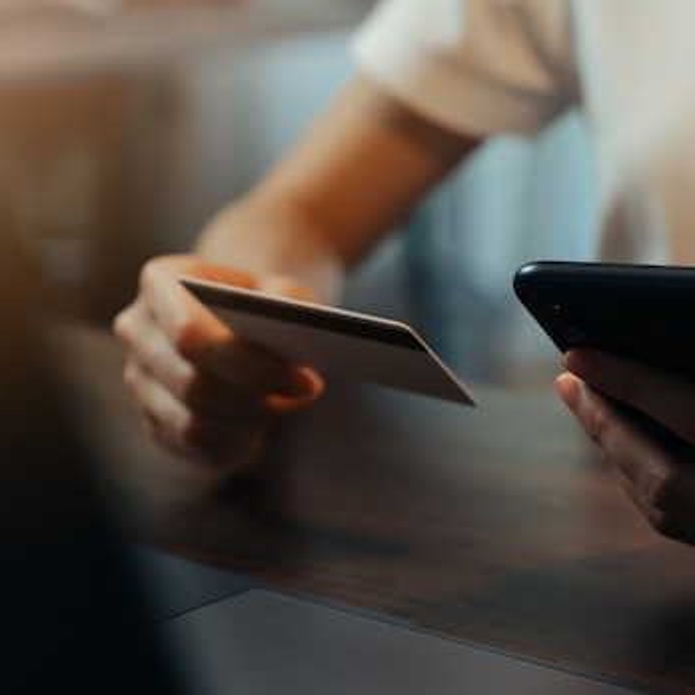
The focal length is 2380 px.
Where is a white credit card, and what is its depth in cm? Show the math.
Pixel: (332, 340)
Opposite edges: (182, 284), (476, 402)
Size in the image = √((476 - 182)² + (402 - 284)²) = 317 px
Real size ≈ 9.7 cm
Depth = focal length × real size / size in the image = 2380 × 9.7 / 317 = 72.8 cm
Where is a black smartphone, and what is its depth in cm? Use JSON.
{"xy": [682, 330], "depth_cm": 62.4}
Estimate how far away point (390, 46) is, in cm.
103.5
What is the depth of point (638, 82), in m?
0.984
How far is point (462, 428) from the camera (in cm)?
89.3
